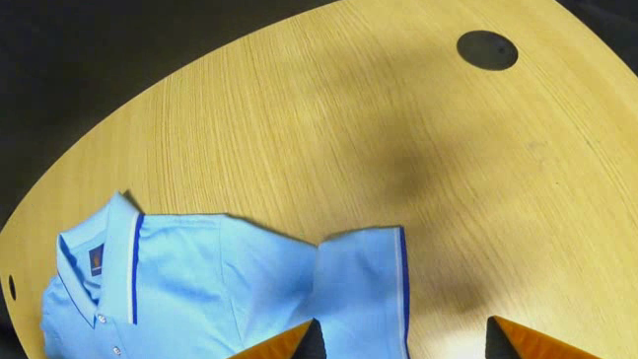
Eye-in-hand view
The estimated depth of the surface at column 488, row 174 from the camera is 7.1 in.
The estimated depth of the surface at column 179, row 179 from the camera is 10.0 in.
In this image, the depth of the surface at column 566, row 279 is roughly 5.5 in.
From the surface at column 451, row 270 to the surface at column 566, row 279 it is 3.0 in.
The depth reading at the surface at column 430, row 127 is 8.1 in.
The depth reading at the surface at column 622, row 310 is 4.5 in.
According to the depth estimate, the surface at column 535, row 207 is 6.4 in from the camera.
